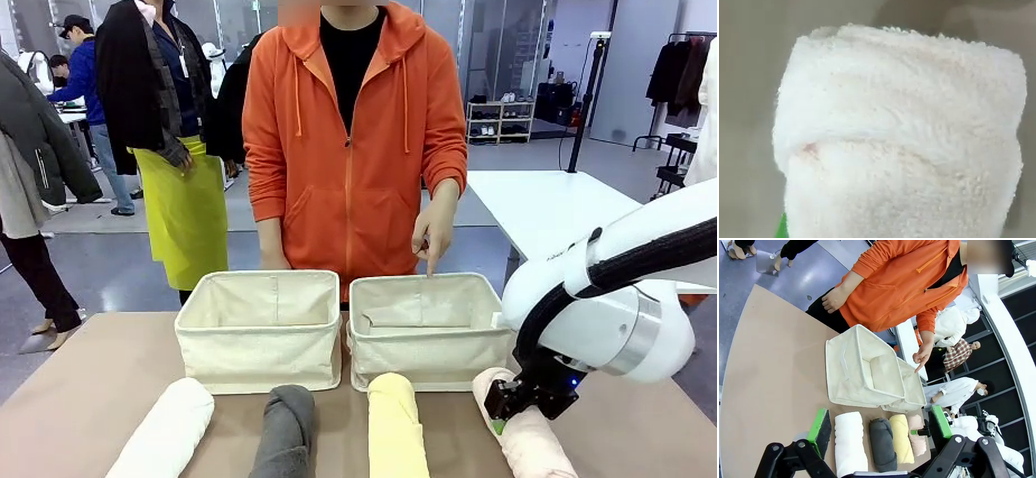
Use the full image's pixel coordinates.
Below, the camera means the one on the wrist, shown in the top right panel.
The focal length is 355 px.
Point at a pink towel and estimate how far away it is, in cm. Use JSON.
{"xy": [900, 174], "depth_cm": 8.0}
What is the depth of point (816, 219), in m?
0.086
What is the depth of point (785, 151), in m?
0.092
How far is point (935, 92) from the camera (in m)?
0.082
